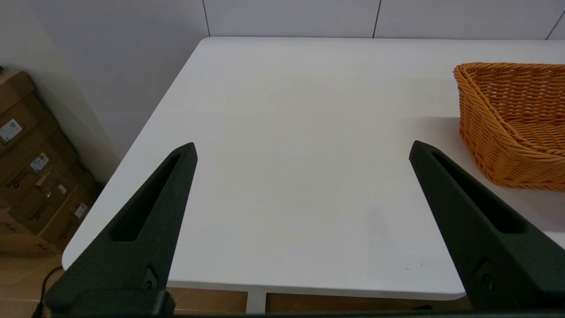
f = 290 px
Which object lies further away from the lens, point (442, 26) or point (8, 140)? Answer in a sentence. Of point (442, 26) and point (8, 140), the one sitting further away is point (8, 140).
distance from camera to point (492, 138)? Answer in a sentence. The z-distance from the camera to point (492, 138) is 315 mm.
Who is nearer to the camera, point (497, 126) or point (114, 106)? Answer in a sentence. Of point (497, 126) and point (114, 106), the camera is closer to point (497, 126).
